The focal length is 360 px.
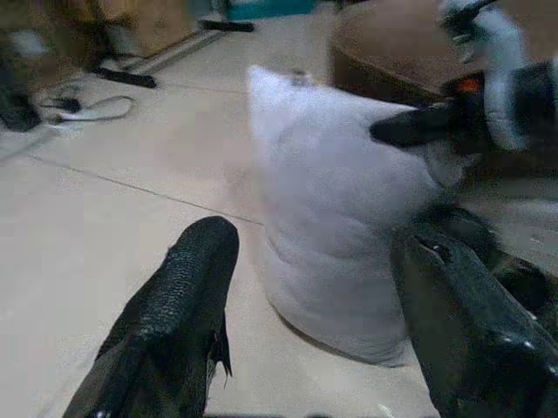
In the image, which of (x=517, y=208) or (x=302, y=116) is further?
(x=302, y=116)

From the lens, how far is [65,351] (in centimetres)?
63.1

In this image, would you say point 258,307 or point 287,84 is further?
point 258,307

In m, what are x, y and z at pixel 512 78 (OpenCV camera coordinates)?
(0.170, -0.095, 0.265)

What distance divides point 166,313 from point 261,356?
569 mm

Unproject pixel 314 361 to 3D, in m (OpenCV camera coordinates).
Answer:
(0.050, 0.246, 0.567)

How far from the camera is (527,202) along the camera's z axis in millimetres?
307

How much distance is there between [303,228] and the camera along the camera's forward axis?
47.4cm

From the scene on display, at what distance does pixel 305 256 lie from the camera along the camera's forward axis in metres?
0.495

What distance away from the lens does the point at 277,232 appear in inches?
20.16

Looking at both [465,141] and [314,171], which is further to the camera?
[314,171]

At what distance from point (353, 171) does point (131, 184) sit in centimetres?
72.9

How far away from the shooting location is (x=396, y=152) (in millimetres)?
369

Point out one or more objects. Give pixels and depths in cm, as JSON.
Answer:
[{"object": "pillow", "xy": [336, 234], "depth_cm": 44.5}]

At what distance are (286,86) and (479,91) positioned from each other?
23.2cm

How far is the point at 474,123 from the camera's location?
29.4 centimetres

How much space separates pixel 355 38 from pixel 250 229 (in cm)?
43.5

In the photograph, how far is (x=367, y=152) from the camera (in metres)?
0.389
